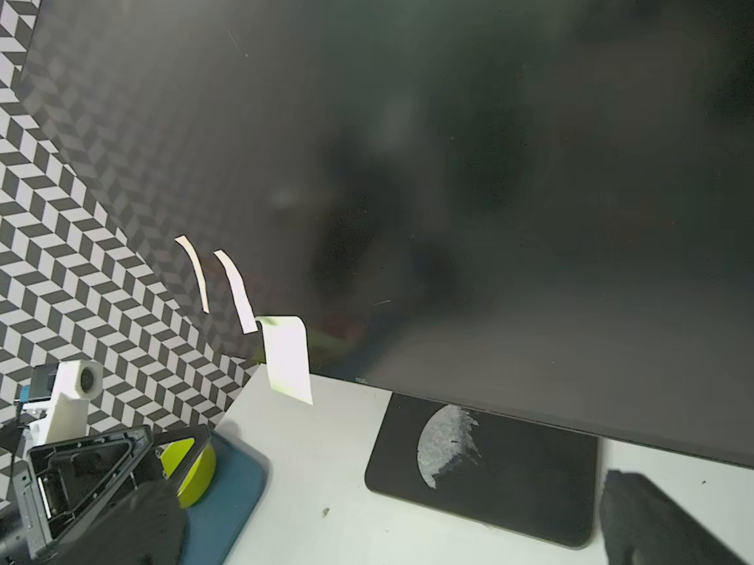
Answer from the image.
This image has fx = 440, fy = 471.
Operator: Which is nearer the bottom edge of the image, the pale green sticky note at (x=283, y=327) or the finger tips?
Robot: The finger tips are nearer the bottom of the image than the pale green sticky note at (x=283, y=327).
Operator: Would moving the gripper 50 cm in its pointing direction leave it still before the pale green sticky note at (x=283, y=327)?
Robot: Nope
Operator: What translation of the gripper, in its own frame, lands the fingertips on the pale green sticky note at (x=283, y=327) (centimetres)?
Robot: In the end effector's own frame, reaching the pale green sticky note at (x=283, y=327) takes a move of 5.4 cm to the left, 13.7 cm down and 23.3 cm forward.
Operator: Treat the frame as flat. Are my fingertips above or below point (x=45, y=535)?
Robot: The fingertips appear above point (x=45, y=535) in the frame.
